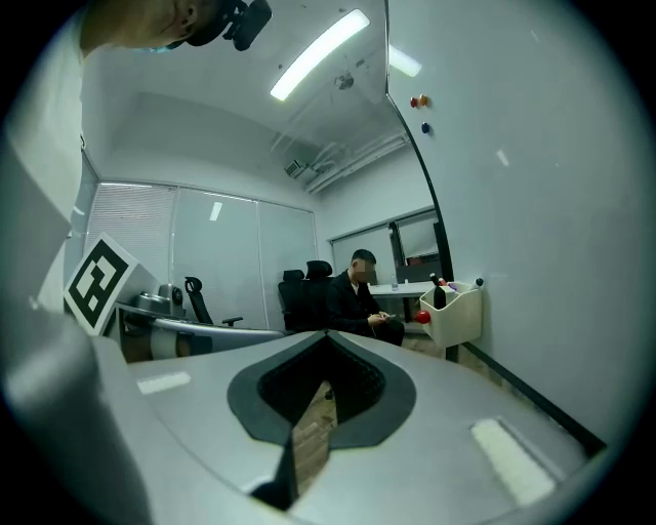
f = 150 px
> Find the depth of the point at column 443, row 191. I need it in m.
0.32
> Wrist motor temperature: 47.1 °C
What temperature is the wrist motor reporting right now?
It reads 47.1 °C
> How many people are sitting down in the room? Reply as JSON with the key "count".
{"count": 1}
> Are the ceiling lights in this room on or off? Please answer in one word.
On
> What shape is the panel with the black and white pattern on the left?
The patterned panel is square.
